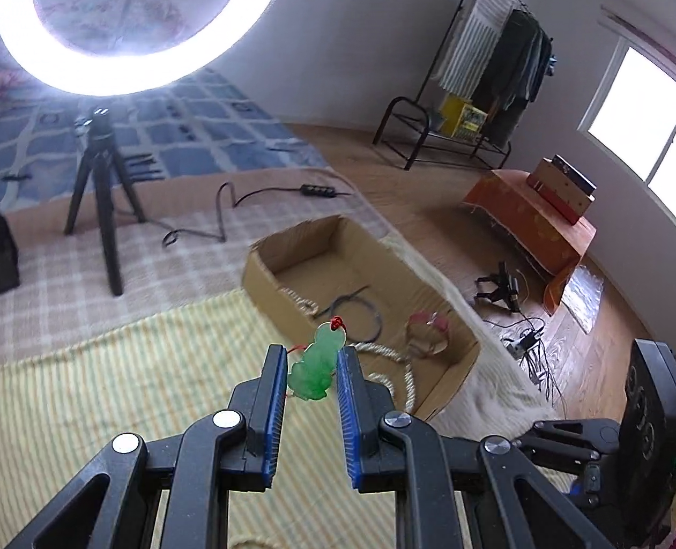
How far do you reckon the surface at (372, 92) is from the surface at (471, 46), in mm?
743mm
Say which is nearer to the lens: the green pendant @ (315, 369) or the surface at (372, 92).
the green pendant @ (315, 369)
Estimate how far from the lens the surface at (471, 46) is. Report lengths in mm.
1538mm
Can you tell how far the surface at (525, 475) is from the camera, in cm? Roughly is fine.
5cm
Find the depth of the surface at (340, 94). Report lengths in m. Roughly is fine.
1.84m
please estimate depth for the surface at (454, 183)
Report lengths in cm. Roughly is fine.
205cm
